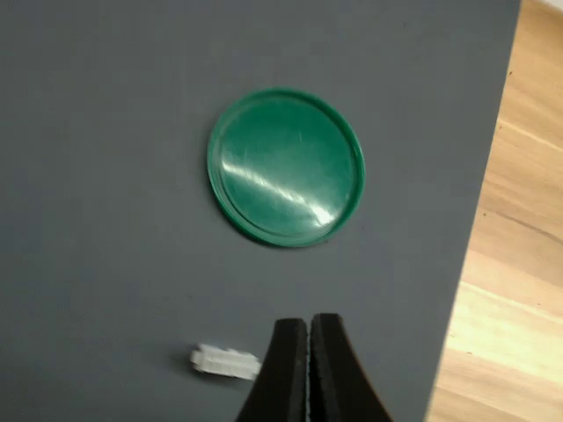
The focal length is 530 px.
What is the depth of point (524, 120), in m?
0.34
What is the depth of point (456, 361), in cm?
29.2
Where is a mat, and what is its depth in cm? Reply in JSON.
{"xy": [106, 176], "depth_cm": 26.1}
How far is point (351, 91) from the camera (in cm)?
30.7
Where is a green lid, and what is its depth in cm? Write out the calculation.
Pixel: (287, 167)
Endpoints: (207, 168), (364, 168)
Size in pixels = 364 - 207 = 157 px
Actual size ≈ 8.7 cm
Distance from the camera = focal length × actual size / size in pixels = 530 × 8.7 / 157 = 29.4 cm
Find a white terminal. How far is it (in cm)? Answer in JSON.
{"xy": [224, 362], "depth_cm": 24.0}
